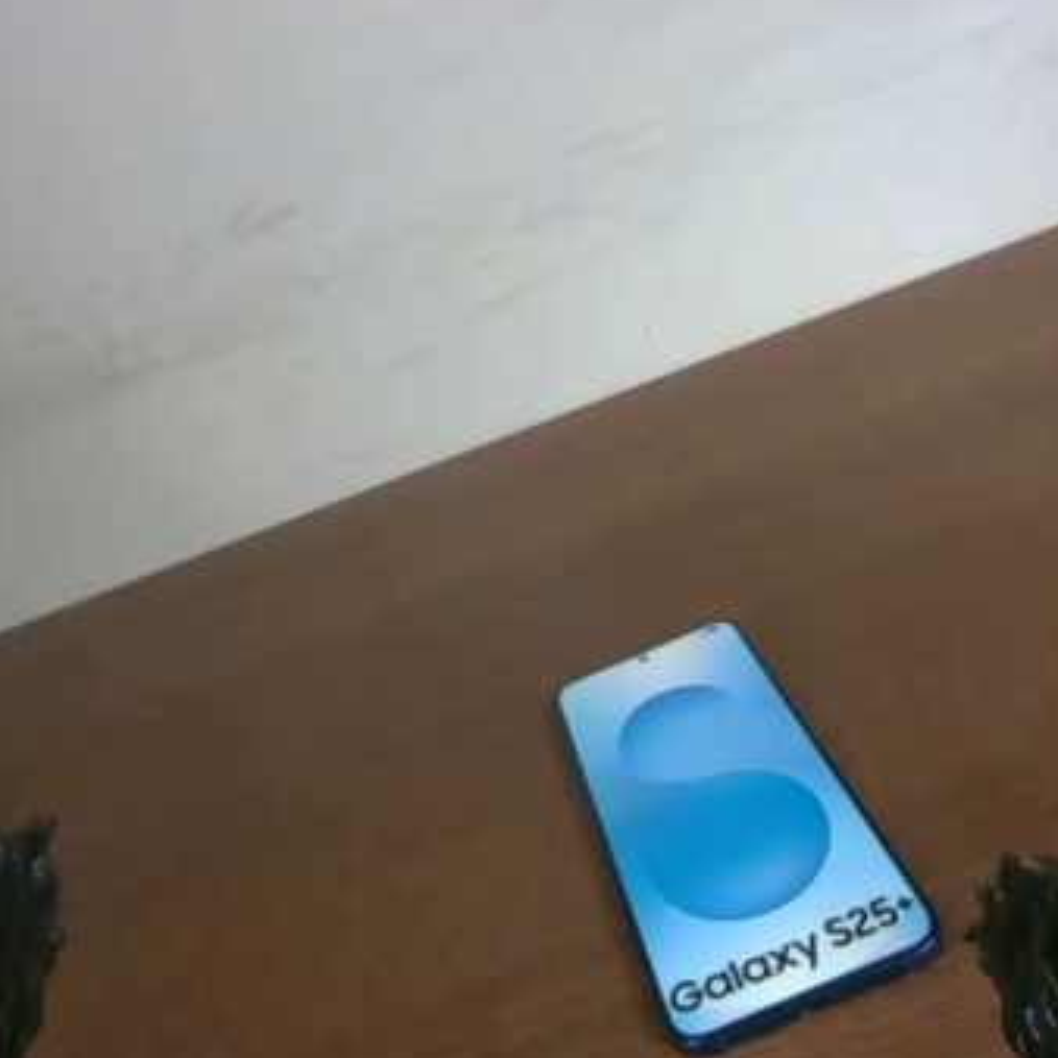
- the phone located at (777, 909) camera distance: 11 inches
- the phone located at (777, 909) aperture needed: 3 inches
